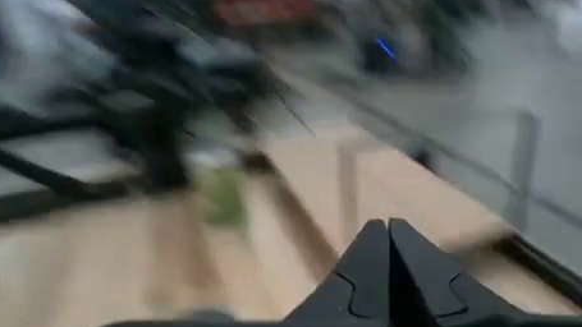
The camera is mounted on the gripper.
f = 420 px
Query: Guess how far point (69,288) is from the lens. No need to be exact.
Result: Roughly 51 cm
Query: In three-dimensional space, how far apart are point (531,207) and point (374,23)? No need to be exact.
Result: Roughly 288 cm
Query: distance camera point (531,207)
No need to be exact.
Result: Roughly 203 cm
